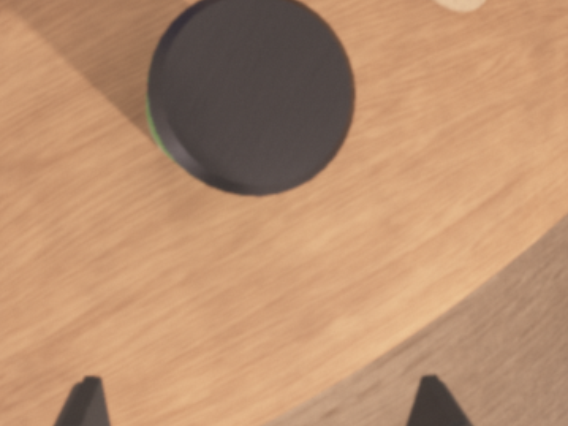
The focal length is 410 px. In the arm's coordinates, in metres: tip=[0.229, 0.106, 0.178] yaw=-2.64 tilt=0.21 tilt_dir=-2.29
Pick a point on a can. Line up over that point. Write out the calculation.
Can: pixel (250, 92)
Going straight down, the gripper lands at: (194, 252)
Error right in the image ≈ 0.002 m
Error up in the image ≈ 0.082 m
Image right, in the arm's axes = (cos(yaw), sin(yaw)) = (cos(-2.64), sin(-2.64)) = (-0.877, -0.481)
Image up, in the arm's axes = (-sin(yaw), cos(yaw)) = (0.481, -0.877)
Move = error right × image right + error up × image up = 0.002 × (-0.877, -0.481) + 0.082 × (0.481, -0.877) = (0.038, -0.073) m
New position = tip + move = (0.229, 0.106) + (0.038, -0.073) = (0.267, 0.033) m
Distance to move = √(0.038² + (-0.073)²) = 0.082 m
Lined up before the move (within 0.02 m)? 0.082 ≥ 0.02, so no
